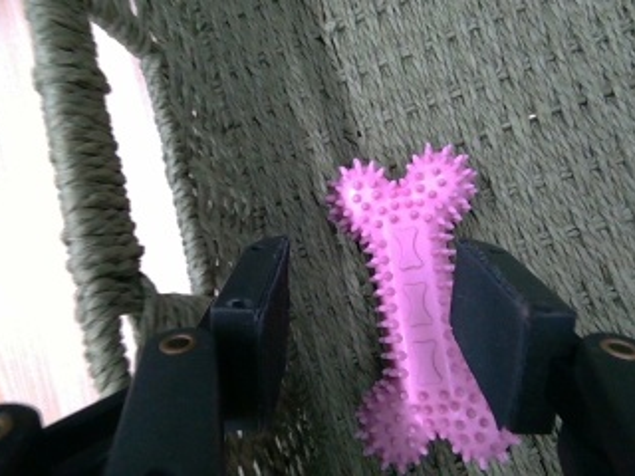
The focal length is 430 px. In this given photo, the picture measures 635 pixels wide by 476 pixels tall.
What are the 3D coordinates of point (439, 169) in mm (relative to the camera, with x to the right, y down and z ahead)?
(46, -26, 162)

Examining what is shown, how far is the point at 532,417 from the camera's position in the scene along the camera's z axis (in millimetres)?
72

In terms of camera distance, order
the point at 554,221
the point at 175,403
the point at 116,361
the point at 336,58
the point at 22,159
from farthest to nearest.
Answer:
the point at 22,159 → the point at 336,58 → the point at 554,221 → the point at 116,361 → the point at 175,403

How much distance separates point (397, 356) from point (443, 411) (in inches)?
0.95

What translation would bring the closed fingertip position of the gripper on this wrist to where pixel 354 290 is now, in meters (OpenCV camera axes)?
(0.004, 0.017, 0.077)

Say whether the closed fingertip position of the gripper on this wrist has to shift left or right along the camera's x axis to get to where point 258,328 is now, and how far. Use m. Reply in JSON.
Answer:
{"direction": "left", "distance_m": 0.021}

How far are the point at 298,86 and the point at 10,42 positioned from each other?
182 millimetres

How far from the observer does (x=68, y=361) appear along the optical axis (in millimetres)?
225

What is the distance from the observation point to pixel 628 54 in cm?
17.4

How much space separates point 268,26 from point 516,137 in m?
0.128

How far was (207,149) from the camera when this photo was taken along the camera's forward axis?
6.57 inches

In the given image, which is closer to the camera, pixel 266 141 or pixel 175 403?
pixel 175 403

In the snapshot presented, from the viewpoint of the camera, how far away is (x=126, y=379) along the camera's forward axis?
71 millimetres

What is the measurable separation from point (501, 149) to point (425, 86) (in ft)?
0.143

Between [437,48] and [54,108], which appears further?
[437,48]

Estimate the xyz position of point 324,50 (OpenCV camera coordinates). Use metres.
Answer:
(0.003, -0.089, 0.204)

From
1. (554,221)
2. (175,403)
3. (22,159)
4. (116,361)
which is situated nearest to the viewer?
(175,403)

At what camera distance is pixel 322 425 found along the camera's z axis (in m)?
0.186

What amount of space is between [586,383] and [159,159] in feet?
0.692

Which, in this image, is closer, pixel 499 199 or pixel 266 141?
pixel 499 199

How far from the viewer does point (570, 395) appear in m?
0.066

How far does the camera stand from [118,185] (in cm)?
9.9

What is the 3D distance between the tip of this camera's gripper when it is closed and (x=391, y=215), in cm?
5.4

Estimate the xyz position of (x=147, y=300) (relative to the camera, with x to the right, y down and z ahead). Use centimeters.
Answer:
(-3.6, 1.3, 9.2)

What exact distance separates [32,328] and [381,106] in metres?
0.214

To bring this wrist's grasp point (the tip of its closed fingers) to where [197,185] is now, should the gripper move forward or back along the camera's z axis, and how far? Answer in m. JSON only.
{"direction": "forward", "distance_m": 0.033}

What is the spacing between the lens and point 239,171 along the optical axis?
19.6 centimetres
